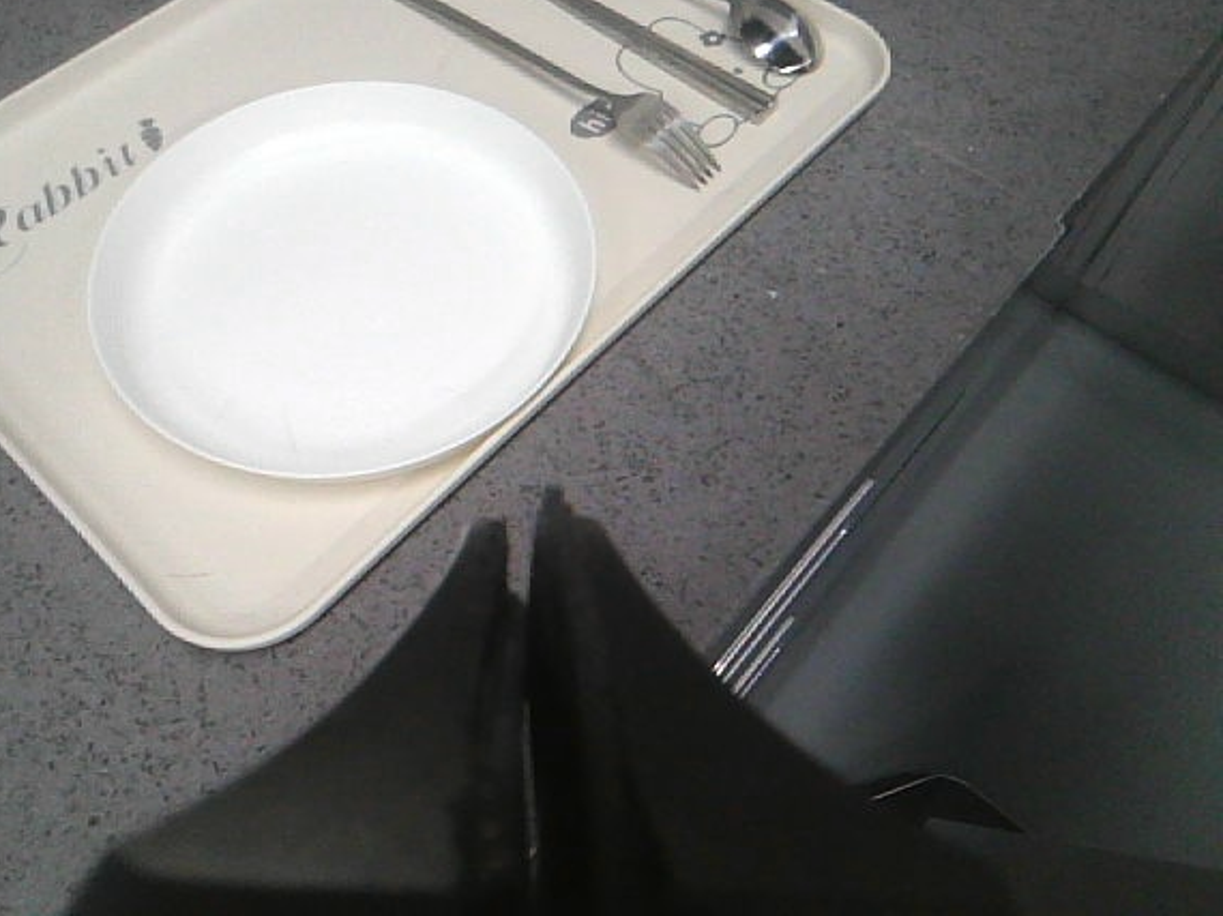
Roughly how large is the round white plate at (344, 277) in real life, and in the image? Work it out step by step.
Real span ≈ 18.1 cm
Edge pixels: (91, 281), (593, 281)
Span in the image = 593 − 91 = 502 px
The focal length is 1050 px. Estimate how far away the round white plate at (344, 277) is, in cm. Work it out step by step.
Depth = focal length × real span / span in the image = 1050 × 18.1 / 502 = 37.9 cm
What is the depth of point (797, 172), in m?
0.435
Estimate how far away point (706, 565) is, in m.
0.341
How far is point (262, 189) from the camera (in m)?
0.426
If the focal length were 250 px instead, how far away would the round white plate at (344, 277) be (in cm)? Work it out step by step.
Depth = focal length × real span / span in the image = 250 × 18.1 / 502 = 9.0 cm
